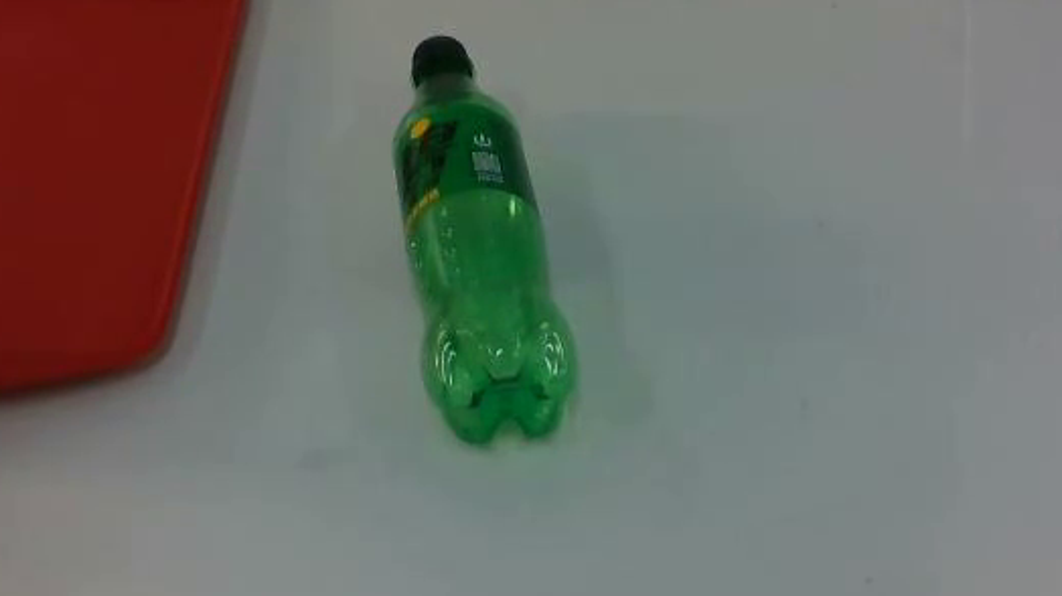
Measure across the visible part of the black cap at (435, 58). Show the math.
Real size ≈ 2.8 cm
Opposite edges: (411, 63), (467, 53)
Apparent size = √((467 - 411)² + (63 - 53)²) = 57 px
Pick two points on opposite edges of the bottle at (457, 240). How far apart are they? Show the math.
Real size ≈ 5.8 cm
Opposite edges: (407, 247), (542, 229)
Apparent size = √((542 - 407)² + (247 - 229)²) = 136 px
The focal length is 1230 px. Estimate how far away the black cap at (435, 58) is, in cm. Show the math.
Depth = focal length · real size / apparent size = 1230 · 2.8 / 57 = 60.4 cm
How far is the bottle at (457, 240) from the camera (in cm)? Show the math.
Depth = focal length · real size / apparent size = 1230 · 5.8 / 136 = 52.5 cm
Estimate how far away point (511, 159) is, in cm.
54.3
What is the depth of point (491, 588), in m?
0.46
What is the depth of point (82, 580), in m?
0.47
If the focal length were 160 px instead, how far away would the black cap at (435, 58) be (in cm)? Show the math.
Depth = focal length · real size / apparent size = 160 · 2.8 / 57 = 7.9 cm
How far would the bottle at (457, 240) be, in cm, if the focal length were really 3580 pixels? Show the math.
Depth = focal length · real size / apparent size = 3580 · 5.8 / 136 = 152.7 cm
